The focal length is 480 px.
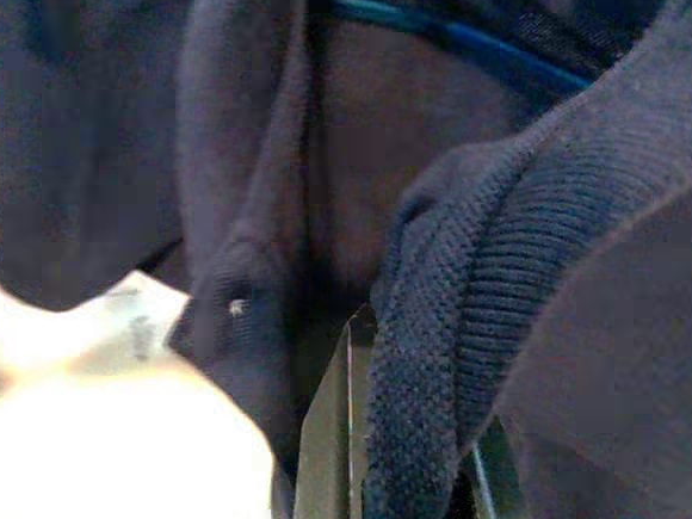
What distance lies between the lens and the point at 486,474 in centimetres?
6.2

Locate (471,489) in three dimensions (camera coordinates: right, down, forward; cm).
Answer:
(1.6, 2.9, 6.1)

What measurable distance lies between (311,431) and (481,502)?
0.078 feet

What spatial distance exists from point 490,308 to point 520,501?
24mm

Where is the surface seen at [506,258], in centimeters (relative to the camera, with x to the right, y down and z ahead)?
(1.9, 0.0, 5.8)

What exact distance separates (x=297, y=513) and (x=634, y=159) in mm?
58

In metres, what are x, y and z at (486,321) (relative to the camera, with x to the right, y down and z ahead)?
(0.017, 0.007, 0.058)

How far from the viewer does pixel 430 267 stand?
0.203ft

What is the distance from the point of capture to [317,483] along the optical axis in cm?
6.1

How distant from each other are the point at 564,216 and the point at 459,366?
0.022m

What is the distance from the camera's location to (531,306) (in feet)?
0.184

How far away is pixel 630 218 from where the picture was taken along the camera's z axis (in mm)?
54

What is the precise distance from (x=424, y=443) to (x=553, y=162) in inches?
1.50

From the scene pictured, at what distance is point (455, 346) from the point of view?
58 millimetres

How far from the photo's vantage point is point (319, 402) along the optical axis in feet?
0.235

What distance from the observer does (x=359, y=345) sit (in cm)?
7.8

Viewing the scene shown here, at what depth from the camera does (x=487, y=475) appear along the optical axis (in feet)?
0.202
